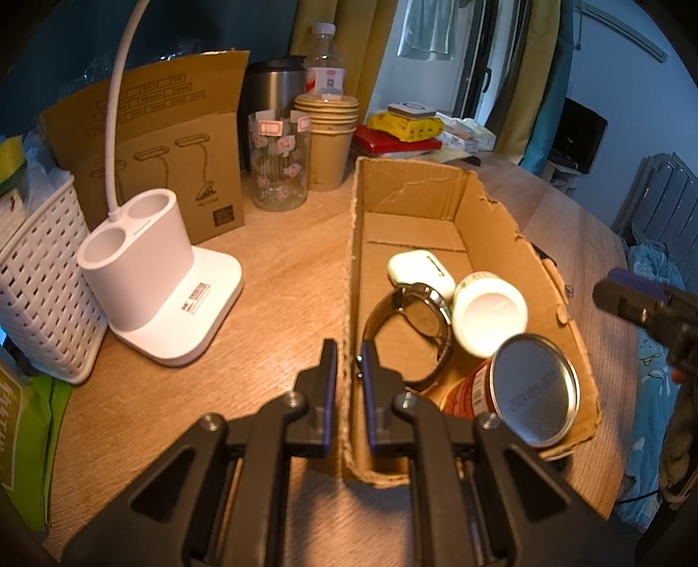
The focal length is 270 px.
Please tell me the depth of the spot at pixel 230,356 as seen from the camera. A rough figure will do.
It's roughly 16 centimetres from the lens.
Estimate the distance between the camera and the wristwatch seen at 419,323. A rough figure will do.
18 centimetres or so.
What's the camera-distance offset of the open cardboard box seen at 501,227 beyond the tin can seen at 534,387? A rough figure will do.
Looks like 10 centimetres.
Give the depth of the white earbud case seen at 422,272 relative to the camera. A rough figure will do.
Its depth is about 20 centimetres.
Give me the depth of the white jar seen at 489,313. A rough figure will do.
Depth: 13 centimetres.
